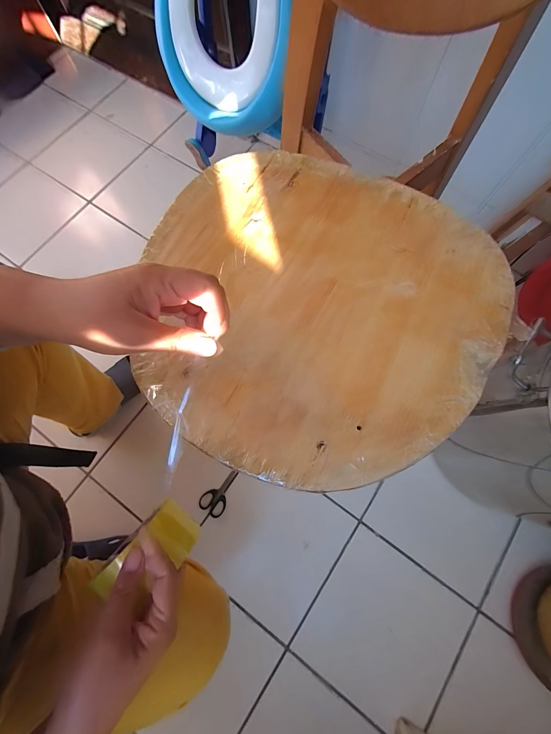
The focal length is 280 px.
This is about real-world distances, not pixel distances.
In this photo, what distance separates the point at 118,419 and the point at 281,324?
2.088 ft

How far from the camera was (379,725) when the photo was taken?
22.87 inches

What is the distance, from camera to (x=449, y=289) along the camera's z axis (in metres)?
0.335

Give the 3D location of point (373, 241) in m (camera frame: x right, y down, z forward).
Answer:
(0.126, -0.162, 0.356)

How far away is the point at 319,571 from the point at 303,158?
79.8 cm

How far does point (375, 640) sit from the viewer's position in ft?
2.138

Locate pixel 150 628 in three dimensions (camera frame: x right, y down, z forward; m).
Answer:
(-0.102, 0.213, 0.225)

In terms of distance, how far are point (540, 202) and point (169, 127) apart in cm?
120.0

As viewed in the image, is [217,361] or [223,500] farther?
[223,500]

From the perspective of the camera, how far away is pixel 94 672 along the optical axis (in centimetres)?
20.0

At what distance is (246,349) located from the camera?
0.311 m

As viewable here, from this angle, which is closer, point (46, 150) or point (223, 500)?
point (223, 500)

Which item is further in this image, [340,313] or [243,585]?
[243,585]

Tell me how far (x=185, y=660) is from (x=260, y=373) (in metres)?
0.395

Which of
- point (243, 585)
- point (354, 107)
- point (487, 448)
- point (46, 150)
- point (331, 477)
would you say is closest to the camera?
point (331, 477)

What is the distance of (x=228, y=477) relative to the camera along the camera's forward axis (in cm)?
70.0

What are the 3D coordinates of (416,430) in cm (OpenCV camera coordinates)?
(14.4, 6.5, 28.3)

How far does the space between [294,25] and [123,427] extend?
33.19 inches

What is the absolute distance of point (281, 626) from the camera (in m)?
0.611

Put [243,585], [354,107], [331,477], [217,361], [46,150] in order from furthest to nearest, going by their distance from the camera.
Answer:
[46,150], [354,107], [243,585], [217,361], [331,477]

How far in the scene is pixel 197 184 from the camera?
1.269ft

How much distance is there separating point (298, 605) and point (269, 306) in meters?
0.667

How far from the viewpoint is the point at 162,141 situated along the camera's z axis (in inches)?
40.27
